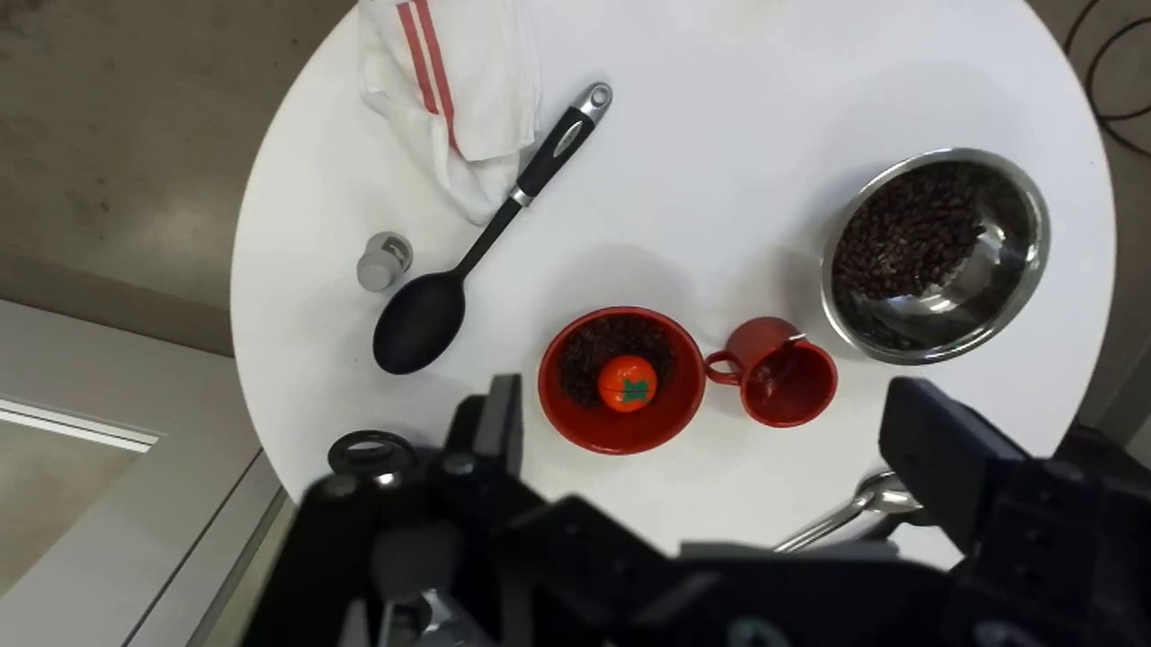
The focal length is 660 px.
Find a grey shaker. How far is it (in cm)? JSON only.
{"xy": [384, 261], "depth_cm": 59.6}
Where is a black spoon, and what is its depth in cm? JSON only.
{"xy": [420, 324], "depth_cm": 64.2}
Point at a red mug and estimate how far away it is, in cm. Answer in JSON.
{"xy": [764, 342], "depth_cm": 65.0}
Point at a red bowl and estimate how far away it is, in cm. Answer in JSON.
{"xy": [620, 434], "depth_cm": 67.8}
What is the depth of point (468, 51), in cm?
56.7
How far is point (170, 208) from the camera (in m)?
1.396
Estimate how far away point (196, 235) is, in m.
1.420
